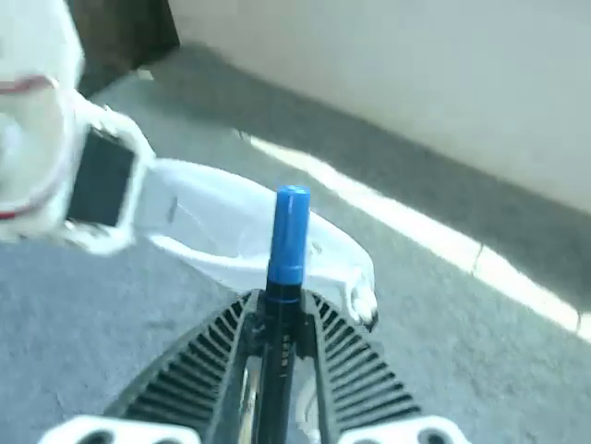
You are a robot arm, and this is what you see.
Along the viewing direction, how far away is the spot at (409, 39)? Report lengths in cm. about 44.5 cm
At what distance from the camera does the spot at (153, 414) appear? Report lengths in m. about 0.079 m
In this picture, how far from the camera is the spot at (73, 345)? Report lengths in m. about 0.379 m
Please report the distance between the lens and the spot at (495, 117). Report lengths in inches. about 17.3 in
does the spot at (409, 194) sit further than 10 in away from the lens yes
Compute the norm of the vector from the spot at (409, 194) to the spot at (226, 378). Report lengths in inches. about 16.1 in
